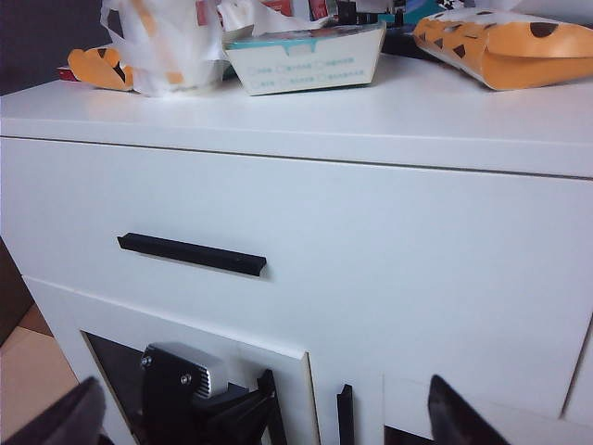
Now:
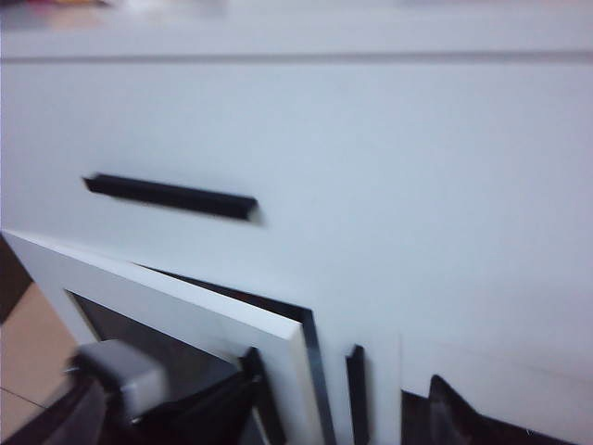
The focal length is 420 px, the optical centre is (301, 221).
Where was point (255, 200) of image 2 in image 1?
[265, 259]
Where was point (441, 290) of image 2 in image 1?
[414, 336]
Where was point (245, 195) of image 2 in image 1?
[256, 255]
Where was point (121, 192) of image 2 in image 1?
[151, 250]
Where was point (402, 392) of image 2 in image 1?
[386, 428]
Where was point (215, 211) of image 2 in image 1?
[231, 268]
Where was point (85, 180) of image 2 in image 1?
[118, 238]
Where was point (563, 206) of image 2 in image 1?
[498, 273]
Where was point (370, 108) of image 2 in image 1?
[357, 197]
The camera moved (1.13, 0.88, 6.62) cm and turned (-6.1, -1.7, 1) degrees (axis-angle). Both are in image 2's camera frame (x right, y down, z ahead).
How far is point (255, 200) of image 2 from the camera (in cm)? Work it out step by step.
In image 1: (265, 259)
Lens distortion: small
With the camera's turn undone = (265, 259) rotated by (6.1, 1.7, -1) degrees = (278, 215)
Disparity in x = 278 - 255 = 23 px
Pixels from centre = 278 - 301 = -23 px
Depth = (focal length · move right - pixels from centre · move ahead) / disparity = (420 · 1.13 - (-23) · 6.62) / 23 = (474.6 - (-152.26)) / 23 = 626.86 / 23 = 27.3 cm
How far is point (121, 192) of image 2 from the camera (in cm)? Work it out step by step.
In image 1: (151, 250)
Lens distortion: small
With the camera's turn undone = (151, 250) rotated by (6.1, 1.7, -1) degrees = (165, 208)
Disparity in x = 165 - 121 = 44 px
Pixels from centre = 165 - 301 = -136 px
Depth = (focal length · move right - pixels from centre · move ahead) / disparity = (420 · 1.13 - (-136) · 6.62) / 44 = (474.6 - (-900.32)) / 44 = 1374.92 / 44 = 31.2 cm
